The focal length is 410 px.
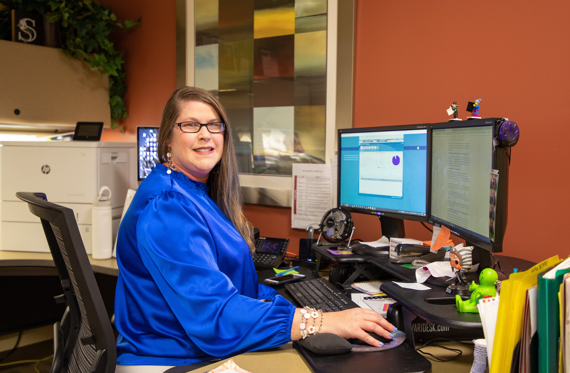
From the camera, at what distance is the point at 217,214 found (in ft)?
4.33

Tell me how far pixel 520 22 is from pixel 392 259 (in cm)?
99

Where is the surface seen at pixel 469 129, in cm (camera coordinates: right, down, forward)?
(51, -16, 116)

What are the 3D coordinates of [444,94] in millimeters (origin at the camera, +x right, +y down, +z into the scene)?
(662, -382, 1720)

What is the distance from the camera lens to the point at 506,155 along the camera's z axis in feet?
3.36

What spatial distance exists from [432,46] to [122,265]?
147 cm

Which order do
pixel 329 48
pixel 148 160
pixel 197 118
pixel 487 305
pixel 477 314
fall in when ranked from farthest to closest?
pixel 148 160
pixel 329 48
pixel 197 118
pixel 477 314
pixel 487 305

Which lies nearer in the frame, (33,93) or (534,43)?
(534,43)

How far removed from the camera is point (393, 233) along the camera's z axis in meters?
1.66

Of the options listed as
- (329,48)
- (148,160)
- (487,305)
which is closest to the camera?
(487,305)

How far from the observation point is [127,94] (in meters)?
2.90

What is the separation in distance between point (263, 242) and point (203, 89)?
88cm

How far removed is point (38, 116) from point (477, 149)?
252 cm

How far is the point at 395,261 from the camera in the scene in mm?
1399

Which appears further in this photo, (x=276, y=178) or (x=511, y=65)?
(x=276, y=178)

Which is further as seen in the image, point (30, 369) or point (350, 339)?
point (30, 369)

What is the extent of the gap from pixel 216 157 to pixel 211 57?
4.35 ft

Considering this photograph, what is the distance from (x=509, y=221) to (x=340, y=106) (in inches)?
35.5

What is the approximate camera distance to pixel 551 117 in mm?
1459

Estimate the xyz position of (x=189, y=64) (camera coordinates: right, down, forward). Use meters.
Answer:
(-0.59, -0.75, 2.55)

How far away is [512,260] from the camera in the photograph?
4.53ft

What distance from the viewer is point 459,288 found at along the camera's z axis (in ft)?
3.38

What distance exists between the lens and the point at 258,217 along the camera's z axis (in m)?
2.37
